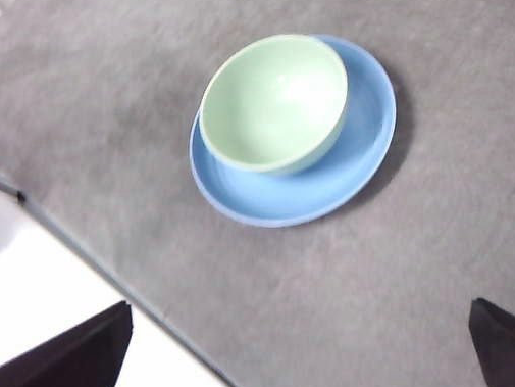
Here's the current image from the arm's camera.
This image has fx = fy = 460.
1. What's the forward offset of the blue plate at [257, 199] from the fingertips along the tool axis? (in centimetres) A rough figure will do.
29 cm.
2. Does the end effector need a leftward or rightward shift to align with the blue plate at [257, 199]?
Left.
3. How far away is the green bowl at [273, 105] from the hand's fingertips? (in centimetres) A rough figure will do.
35 cm.
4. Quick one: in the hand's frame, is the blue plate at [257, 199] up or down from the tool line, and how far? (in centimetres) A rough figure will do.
Down: 8 cm.
